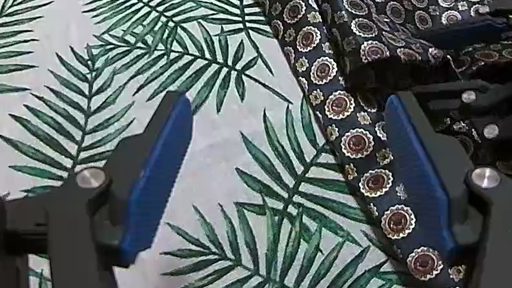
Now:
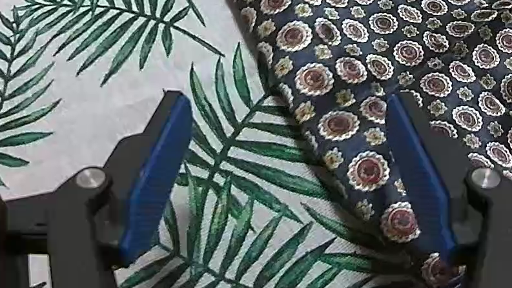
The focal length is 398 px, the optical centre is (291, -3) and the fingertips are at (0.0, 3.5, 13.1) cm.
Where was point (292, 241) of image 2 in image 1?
[353, 262]
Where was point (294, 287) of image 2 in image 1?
out of view
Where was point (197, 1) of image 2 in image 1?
[264, 52]
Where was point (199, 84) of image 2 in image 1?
[272, 128]
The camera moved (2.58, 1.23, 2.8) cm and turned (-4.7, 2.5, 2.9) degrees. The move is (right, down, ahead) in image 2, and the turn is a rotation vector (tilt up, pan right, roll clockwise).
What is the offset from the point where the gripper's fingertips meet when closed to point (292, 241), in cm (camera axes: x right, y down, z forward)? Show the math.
In image 1: (353, 262)
Lens distortion: too large to triangulate
Depth ≈ 12.5 cm
Right of the camera ≈ 0.1 cm
Down from the camera ≈ 8.9 cm
Offset = (right, down, depth) - fingertips = (0.1, 8.9, 12.5) - (0.0, 3.5, 13.1) = (0.1, 5.4, -0.6) cm
Between the fingers? no
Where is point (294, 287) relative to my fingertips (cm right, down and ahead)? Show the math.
In image 1: out of view, so can't triangulate
Depth ≈ 11.2 cm
Right of the camera ≈ 0.1 cm
Down from the camera ≈ 10.2 cm
Offset = (right, down, depth) - fingertips = (0.1, 10.2, 11.2) - (0.0, 3.5, 13.1) = (0.1, 6.7, -1.9) cm
Between the fingers? no
